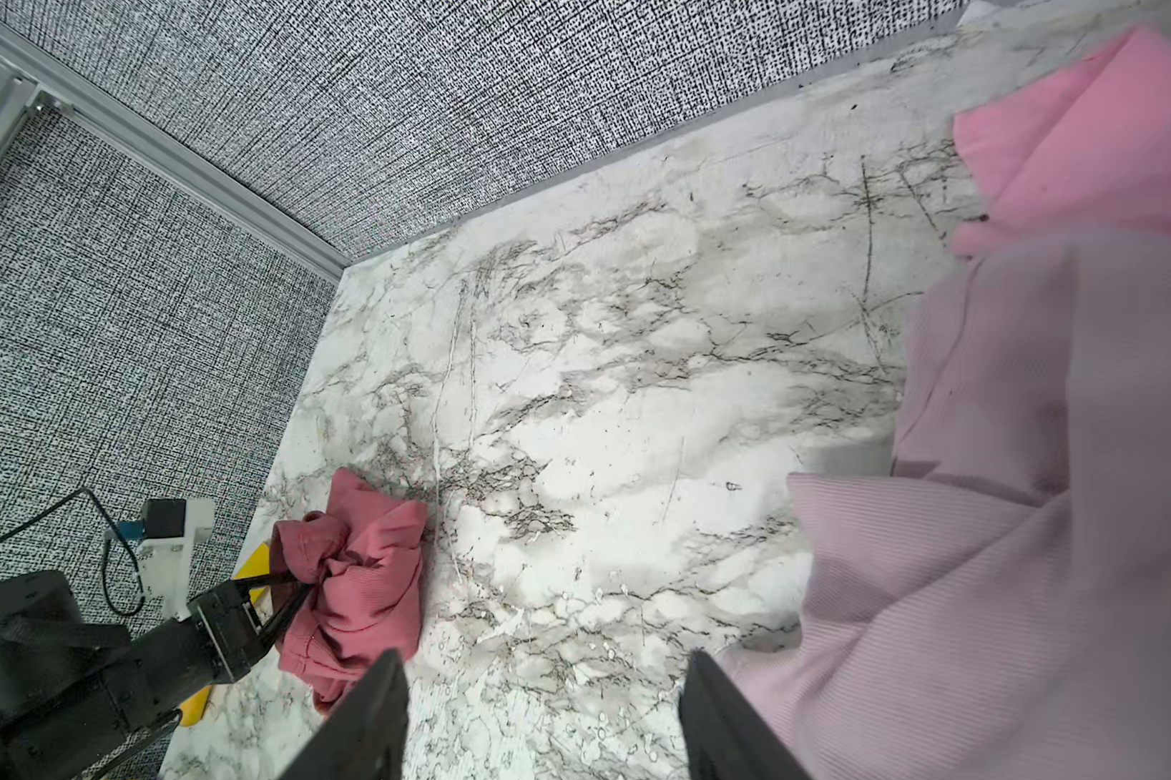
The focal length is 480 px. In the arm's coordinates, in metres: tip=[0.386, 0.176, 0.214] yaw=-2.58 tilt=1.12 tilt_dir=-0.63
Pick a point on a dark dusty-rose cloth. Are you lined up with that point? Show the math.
Dark dusty-rose cloth: pixel (1007, 698)
Spot straight below the gripper: (769, 690)
Offset right in the image ~ 0.076 m
Offset up in the image ~ -0.004 m
Image right, in the arm's axes = (cos(yaw), sin(yaw)) = (cos(-2.58), sin(-2.58)) = (-0.846, -0.533)
Image up, in the arm's axes = (-sin(yaw), cos(yaw)) = (0.533, -0.846)
Move = offset right * image right + offset up * image up = 0.076 * (-0.846, -0.533) + (-0.004) * (0.533, -0.846) = (-0.066, -0.037) m
New position = tip + move = (0.386, 0.176) + (-0.066, -0.037) = (0.320, 0.139) m
Length of the move = sqrt((-0.066)**2 + (-0.037)**2) = 0.076 m
Lined up (within 0.02 m)? 0.076 >= 0.02, so no
